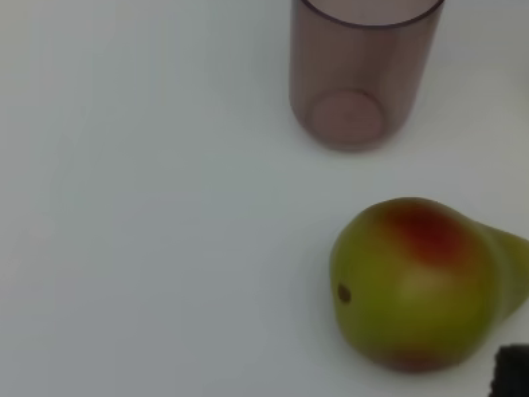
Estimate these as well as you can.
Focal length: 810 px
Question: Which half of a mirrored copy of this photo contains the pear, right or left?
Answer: Left

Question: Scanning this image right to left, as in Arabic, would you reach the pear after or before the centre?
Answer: Before

